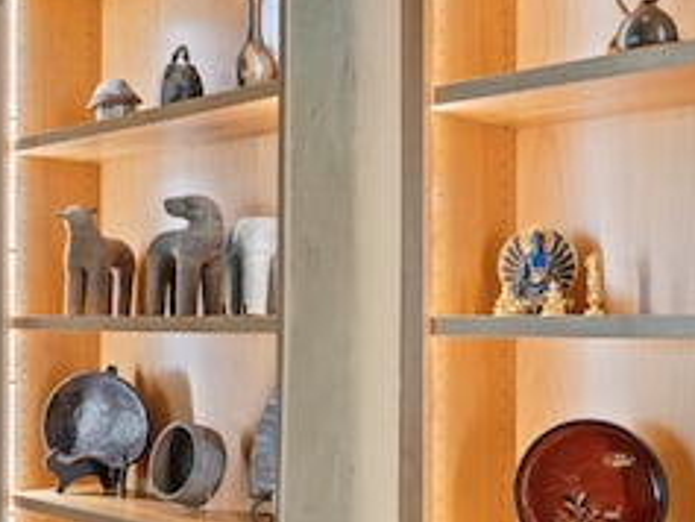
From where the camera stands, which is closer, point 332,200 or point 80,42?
point 332,200

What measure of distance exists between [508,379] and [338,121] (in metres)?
0.57

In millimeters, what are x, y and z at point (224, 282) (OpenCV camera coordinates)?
(-276, 51, 2459)

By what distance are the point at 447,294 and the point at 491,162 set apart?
27 centimetres

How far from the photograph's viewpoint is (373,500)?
72.0 inches

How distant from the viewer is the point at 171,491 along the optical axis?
8.51 ft

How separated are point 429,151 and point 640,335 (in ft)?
1.61

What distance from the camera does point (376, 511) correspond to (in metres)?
1.83

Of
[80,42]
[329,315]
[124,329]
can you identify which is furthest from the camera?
[80,42]

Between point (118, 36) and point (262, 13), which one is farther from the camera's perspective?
point (118, 36)

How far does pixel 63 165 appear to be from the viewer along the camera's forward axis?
9.48ft

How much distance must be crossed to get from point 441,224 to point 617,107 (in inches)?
13.8

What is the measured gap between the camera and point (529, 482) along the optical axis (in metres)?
1.87

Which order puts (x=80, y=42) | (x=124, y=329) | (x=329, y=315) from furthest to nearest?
(x=80, y=42) → (x=124, y=329) → (x=329, y=315)

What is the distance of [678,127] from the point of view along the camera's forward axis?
1854 millimetres

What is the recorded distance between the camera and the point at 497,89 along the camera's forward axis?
5.85 ft

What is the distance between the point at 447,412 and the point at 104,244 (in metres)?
1.15

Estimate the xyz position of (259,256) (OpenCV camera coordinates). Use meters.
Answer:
(-0.19, -0.01, 2.38)

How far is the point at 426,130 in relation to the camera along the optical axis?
6.15ft

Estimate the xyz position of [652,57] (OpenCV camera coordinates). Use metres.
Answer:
(0.44, -0.29, 1.61)

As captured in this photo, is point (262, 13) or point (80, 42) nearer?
point (262, 13)

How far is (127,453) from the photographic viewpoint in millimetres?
2718

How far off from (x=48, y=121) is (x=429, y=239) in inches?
55.2
